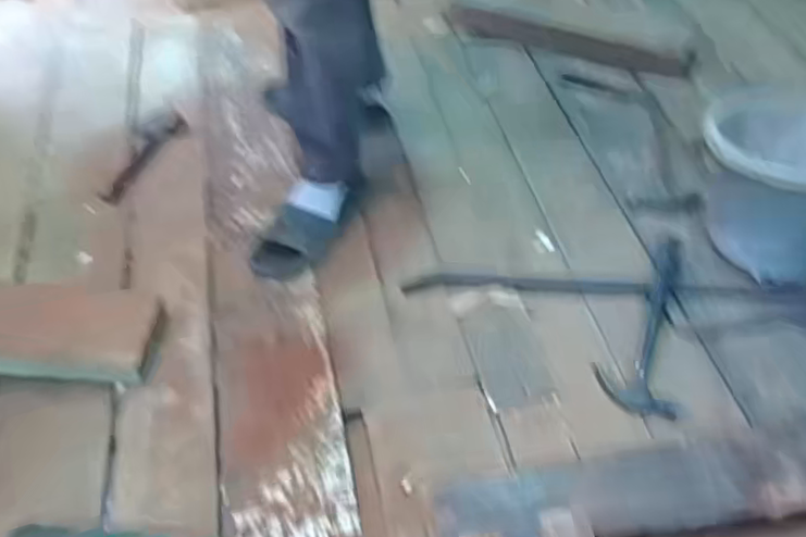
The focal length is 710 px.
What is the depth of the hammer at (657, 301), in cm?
108.9
